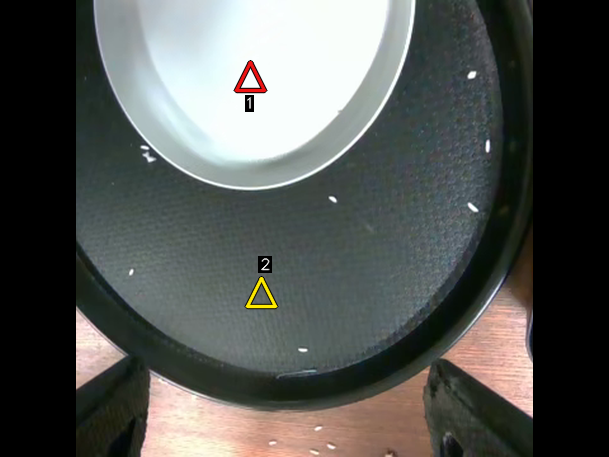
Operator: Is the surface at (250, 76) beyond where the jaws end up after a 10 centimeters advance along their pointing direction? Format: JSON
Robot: {"answer": true}
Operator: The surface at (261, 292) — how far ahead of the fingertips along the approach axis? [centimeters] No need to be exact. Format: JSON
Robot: {"answer_cm": 18}
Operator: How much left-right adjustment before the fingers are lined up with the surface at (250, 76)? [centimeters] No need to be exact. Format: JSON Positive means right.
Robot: {"right_cm": -2}
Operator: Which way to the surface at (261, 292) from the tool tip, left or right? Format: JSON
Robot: {"answer": "left"}
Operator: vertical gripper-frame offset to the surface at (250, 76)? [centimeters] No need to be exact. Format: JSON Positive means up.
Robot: {"up_cm": 5}
